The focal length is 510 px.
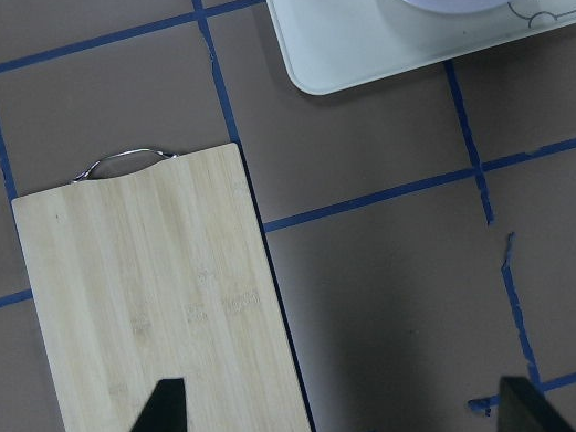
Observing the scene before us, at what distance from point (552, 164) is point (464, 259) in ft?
0.444

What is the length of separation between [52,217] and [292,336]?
0.278m

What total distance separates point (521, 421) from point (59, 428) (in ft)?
1.740

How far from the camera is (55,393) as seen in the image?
21.15 inches

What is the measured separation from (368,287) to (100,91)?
35.0 cm

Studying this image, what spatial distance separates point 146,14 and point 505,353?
1.701ft

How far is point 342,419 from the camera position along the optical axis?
53.4 cm

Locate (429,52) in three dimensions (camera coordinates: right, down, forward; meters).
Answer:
(0.149, -0.173, 0.536)

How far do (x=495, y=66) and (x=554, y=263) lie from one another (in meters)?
0.215

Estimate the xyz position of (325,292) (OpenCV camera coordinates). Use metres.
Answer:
(0.039, 0.080, 0.536)

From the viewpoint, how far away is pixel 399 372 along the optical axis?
53.3 centimetres

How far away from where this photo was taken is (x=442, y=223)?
53.1 cm

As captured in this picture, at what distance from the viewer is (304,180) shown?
538mm

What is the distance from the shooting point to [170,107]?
1.780 ft

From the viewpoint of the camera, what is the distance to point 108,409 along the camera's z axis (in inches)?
20.84

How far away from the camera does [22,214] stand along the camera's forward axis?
53.8 cm

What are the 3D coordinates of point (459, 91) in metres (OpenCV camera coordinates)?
(0.181, -0.132, 0.535)

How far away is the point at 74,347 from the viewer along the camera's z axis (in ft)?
1.746
